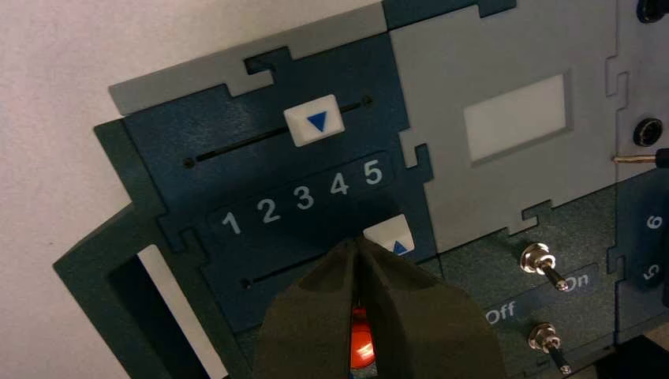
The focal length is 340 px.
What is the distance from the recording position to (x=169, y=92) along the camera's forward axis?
0.382 ft

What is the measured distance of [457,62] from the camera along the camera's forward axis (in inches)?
5.32

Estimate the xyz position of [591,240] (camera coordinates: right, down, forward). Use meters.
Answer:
(0.136, 0.027, 0.178)

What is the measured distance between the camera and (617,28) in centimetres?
14.4

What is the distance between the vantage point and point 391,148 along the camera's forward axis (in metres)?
0.139

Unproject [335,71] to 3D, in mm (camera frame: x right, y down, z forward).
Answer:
(1, -44, 126)

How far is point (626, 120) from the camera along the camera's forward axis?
0.522 feet

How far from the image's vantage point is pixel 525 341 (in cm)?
19.0

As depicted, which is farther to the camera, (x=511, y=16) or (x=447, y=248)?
(x=447, y=248)

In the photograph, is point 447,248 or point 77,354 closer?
point 447,248

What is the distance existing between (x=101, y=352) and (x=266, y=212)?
195mm

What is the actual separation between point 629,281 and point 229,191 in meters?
0.224

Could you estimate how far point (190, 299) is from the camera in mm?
141

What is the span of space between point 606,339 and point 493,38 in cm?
19.7

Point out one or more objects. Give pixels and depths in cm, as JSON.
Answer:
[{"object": "top slider", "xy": [314, 120], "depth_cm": 11.4}, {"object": "bottom slider", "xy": [390, 235], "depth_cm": 14.4}]

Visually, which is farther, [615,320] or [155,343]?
[615,320]

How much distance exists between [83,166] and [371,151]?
17.2cm

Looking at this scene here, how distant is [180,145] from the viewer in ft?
0.401
